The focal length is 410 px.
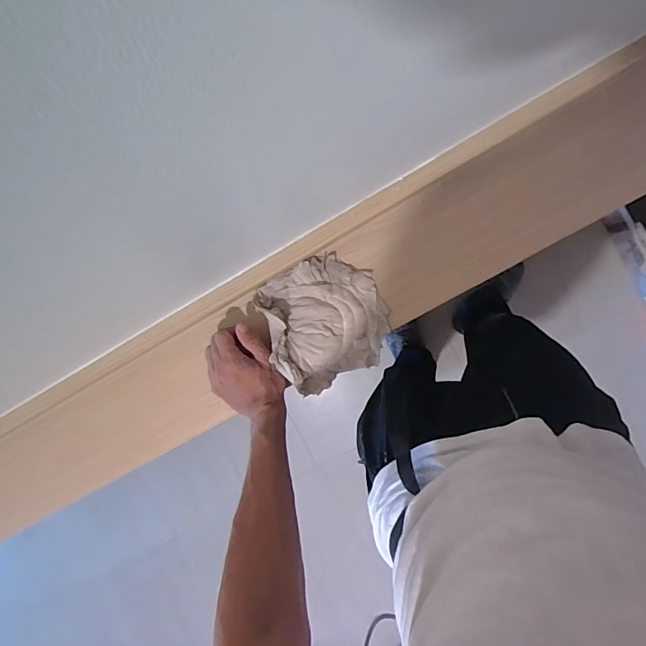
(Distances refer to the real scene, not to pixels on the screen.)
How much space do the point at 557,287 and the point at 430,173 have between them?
102.1 cm

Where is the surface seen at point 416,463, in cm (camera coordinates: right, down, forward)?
(11.2, 16.8, 48.7)

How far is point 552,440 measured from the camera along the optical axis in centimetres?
45.8

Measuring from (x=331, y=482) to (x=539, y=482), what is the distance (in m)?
1.167

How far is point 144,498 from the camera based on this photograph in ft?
4.841

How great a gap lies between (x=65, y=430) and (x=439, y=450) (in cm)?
56.4

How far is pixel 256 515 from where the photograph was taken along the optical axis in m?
0.412

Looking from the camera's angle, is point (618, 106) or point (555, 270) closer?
point (618, 106)

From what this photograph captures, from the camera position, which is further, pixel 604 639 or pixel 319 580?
pixel 319 580

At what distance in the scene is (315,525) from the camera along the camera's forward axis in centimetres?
138.1

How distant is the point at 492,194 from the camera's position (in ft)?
1.754

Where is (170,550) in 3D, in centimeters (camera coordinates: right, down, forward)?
(-62.7, 93.6, 168.2)

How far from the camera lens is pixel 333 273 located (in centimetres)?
54.0

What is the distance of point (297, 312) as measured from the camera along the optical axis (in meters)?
0.543

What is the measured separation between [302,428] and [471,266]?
990 millimetres

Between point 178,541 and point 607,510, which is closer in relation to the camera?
point 607,510

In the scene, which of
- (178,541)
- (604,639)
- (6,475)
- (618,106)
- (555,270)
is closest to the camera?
(604,639)

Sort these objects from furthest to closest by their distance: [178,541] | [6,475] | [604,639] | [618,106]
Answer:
[178,541] → [6,475] → [618,106] → [604,639]

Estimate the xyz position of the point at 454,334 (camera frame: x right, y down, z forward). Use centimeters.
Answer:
(43.6, 3.9, 135.7)

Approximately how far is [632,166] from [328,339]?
17.12 inches

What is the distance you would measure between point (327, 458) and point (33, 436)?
0.979 m

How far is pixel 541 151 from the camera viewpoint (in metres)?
0.515

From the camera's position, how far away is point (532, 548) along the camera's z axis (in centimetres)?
29.2
